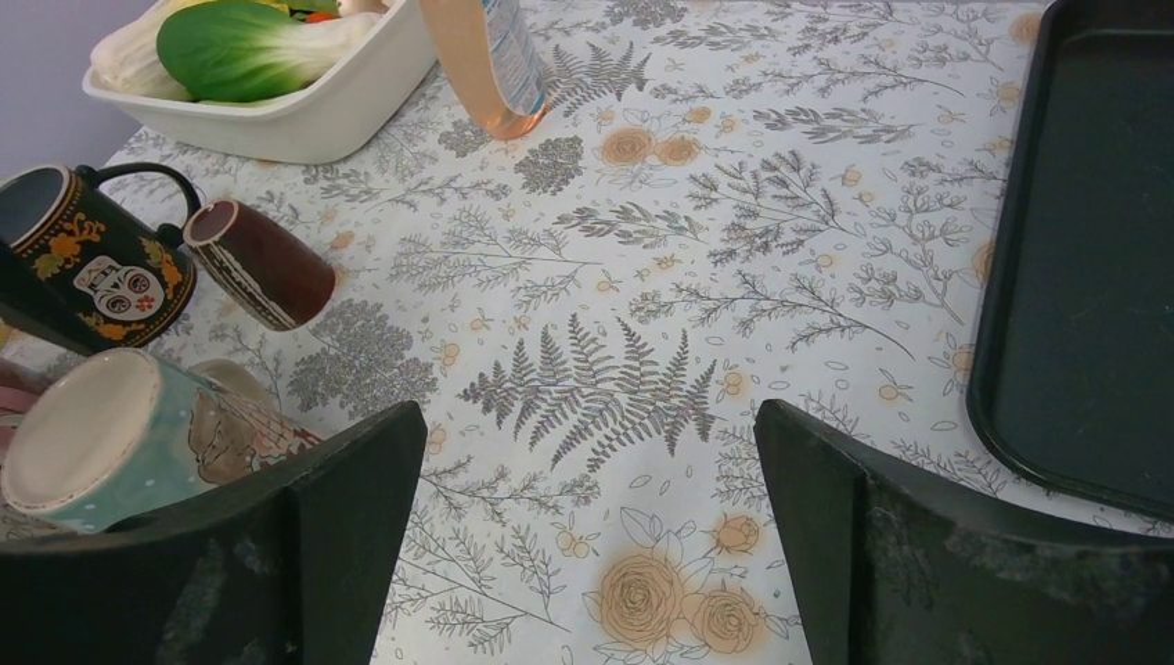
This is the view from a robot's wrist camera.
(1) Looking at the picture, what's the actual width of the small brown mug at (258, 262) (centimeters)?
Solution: 5.7 cm.
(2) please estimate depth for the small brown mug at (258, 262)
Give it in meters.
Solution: 0.402 m.
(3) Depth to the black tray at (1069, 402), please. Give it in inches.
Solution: 11.0 in.
